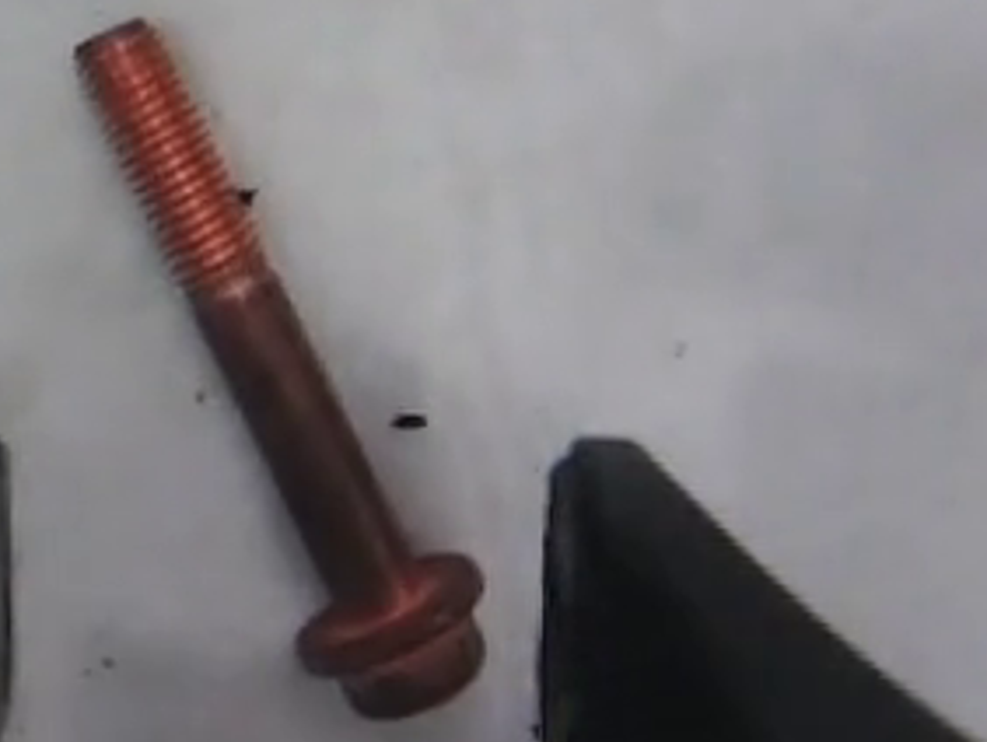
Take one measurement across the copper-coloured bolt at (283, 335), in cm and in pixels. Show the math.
Actual span ≈ 6.6 cm
Edge pixels: (192, 91), (425, 710)
Span in pixels = sqrt((425 - 192)^2 + (710 - 91)^2) = 661 px
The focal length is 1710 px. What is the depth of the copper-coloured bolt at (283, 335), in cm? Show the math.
Distance from the camera = focal length * actual span / span in pixels = 1710 * 6.6 / 661 = 17.1 cm
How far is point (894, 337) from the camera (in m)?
0.179
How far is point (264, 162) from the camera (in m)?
0.176
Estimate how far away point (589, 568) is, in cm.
10.5
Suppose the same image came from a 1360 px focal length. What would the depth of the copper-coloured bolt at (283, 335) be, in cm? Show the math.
Distance from the camera = focal length * actual span / span in pixels = 1360 * 6.6 / 661 = 13.6 cm
